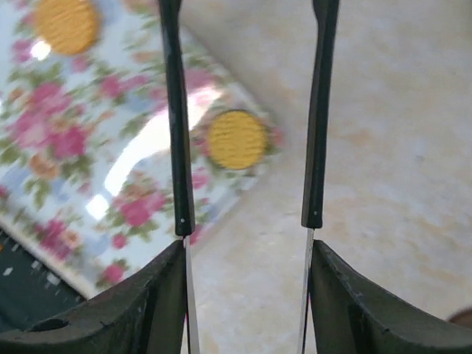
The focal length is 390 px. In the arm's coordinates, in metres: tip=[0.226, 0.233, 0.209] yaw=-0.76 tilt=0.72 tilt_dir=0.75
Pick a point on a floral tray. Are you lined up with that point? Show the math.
Floral tray: at (35, 125)
Where the gripper would land if it went straight down: (242, 185)
Offset right in the image ≈ -0.172 m
Offset up in the image ≈ 0.049 m
Image right, in the arm's axes = (cos(yaw), sin(yaw)) = (cos(-0.76), sin(-0.76)) = (0.725, -0.689)
Image up, in the arm's axes = (-sin(yaw), cos(yaw)) = (0.689, 0.725)
Move = offset right × image right + offset up × image up = -0.172 × (0.725, -0.689) + 0.049 × (0.689, 0.725) = (-0.091, 0.154) m
Goal = tip + move = (0.226, 0.233) + (-0.091, 0.154) = (0.135, 0.387) m
Length of the move = √((-0.091)² + 0.154²) = 0.179 m
Lined up (within 0.02 m)? 0.179 ≥ 0.02, so no
